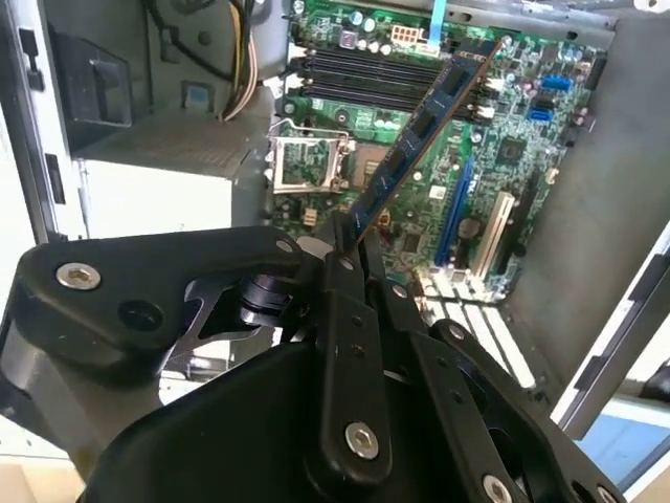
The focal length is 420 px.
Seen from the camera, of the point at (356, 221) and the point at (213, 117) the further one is the point at (213, 117).
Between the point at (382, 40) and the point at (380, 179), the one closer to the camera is the point at (380, 179).
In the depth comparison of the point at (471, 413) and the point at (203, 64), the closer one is the point at (471, 413).
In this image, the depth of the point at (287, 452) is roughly 2.5in.
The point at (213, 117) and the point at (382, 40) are 5.7in apart.
